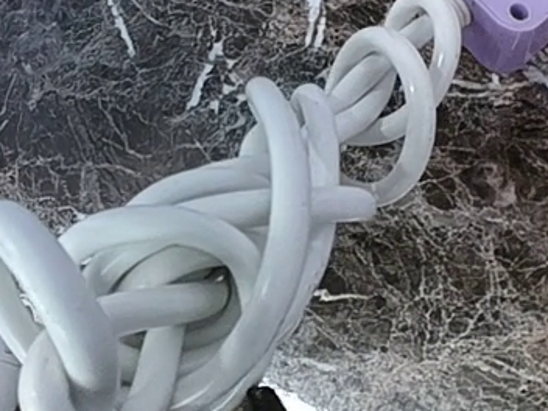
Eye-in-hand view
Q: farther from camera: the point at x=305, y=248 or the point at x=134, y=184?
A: The point at x=134, y=184.
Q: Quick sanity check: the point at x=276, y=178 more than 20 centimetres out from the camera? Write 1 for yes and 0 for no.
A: 0
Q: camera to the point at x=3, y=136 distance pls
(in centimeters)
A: Approximately 34.3 centimetres.
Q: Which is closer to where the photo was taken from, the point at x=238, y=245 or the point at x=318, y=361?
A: The point at x=238, y=245.
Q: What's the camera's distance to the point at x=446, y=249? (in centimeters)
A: Approximately 21.5 centimetres.
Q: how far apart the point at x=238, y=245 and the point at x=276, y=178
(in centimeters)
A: Approximately 1.4 centimetres.
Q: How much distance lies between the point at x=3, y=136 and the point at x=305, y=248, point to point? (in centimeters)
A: Approximately 32.2 centimetres.
